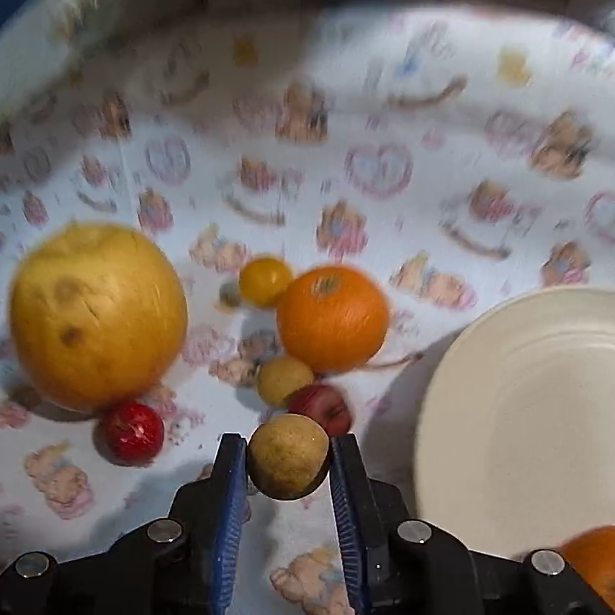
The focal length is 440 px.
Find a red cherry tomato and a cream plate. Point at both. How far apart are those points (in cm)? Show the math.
Red cherry tomato: pixel (134, 426), depth: about 17.1 cm
Cream plate: pixel (574, 410), depth: about 16.0 cm
Offset in the image plane: about 18.7 cm
Depth offset = 17.1 - 16.0 = 1.1 cm
Distance = sqrt(offset in the image plane^2 + depth offset^2) = sqrt(18.7^2 + 1.1^2) = 18.7 cm
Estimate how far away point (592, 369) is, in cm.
17.2
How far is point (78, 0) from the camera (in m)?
0.10
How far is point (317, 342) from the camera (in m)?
0.18
